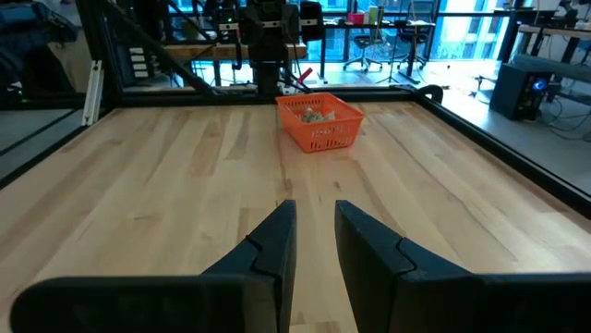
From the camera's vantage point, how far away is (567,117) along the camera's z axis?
9.544 feet

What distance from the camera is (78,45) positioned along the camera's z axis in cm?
71.9

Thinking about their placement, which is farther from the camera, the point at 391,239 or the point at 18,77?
the point at 18,77

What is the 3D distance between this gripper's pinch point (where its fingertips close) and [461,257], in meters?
0.249

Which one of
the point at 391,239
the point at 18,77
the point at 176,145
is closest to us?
the point at 391,239

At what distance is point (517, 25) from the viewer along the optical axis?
3367 millimetres

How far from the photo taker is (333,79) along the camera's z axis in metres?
3.651

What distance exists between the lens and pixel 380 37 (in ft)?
12.524

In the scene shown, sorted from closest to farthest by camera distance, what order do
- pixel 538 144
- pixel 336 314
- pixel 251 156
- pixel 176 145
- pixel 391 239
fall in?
pixel 391 239, pixel 336 314, pixel 251 156, pixel 176 145, pixel 538 144

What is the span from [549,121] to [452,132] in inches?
124.07

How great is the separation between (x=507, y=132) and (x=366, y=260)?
3.187 meters

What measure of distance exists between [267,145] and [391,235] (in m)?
0.449

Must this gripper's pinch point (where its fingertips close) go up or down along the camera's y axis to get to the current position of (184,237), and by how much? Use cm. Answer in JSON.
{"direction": "down", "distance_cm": 5.7}

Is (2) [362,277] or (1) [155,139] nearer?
(2) [362,277]

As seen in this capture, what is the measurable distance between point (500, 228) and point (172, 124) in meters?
0.573

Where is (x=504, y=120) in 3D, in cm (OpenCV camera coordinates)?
(206.3, -43.8, 292.4)

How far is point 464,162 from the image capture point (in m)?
0.469

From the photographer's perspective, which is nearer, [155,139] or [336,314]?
[336,314]

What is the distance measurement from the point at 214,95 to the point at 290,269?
0.694 meters

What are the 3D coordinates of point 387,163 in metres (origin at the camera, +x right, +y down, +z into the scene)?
(0.144, -0.004, 0.466)

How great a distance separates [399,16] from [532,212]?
4.138 metres

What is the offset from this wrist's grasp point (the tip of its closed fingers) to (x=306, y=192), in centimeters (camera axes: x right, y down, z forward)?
(0.5, 1.7, 28.3)

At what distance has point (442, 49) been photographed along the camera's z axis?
3970 millimetres

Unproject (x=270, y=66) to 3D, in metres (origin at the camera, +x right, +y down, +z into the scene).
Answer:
(-0.054, -0.228, 0.693)

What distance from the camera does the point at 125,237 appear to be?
316mm

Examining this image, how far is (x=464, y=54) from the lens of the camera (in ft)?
12.984

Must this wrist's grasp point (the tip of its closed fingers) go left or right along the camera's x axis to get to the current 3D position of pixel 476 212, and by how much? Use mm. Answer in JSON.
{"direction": "right", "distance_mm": 206}
